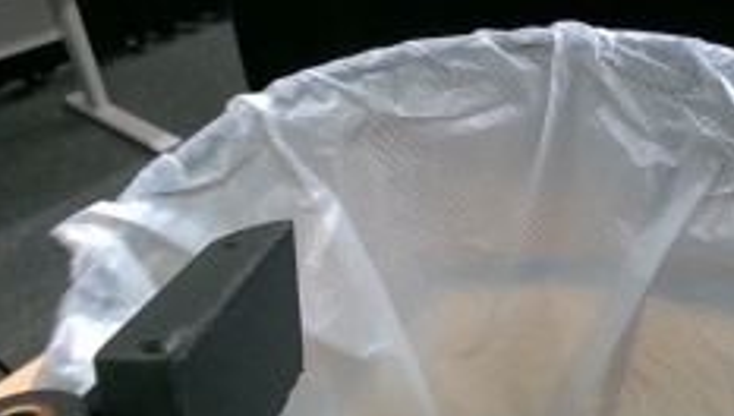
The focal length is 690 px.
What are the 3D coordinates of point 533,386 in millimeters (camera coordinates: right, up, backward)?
(73, -78, -291)

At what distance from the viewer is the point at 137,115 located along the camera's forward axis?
2.137 m

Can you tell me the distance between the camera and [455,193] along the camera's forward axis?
0.851 ft

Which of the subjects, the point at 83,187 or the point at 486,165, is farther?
the point at 83,187

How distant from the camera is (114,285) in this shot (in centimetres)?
15.5

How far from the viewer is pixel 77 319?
0.137 metres

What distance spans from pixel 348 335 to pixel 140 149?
1.826m

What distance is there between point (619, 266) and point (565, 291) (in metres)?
0.025

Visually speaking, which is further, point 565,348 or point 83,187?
point 83,187

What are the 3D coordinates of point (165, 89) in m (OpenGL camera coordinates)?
(-0.608, 0.365, -2.250)

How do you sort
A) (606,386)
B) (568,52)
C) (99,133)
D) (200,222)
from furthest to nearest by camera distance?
(99,133)
(606,386)
(568,52)
(200,222)

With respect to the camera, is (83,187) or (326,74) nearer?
(326,74)

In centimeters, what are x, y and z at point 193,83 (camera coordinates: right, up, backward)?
(-53.1, 39.2, -227.9)

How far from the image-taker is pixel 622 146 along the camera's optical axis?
246mm

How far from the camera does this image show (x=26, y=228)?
1.728m

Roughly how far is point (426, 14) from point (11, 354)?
1.027m

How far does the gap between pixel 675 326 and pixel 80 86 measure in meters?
2.082

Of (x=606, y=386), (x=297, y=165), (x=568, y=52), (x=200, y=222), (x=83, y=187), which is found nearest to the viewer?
(x=200, y=222)

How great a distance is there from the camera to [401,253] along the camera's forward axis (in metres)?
0.264

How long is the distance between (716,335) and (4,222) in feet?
5.877

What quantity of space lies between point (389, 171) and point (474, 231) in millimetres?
43

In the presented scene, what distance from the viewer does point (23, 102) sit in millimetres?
2227

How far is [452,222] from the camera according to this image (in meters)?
0.264
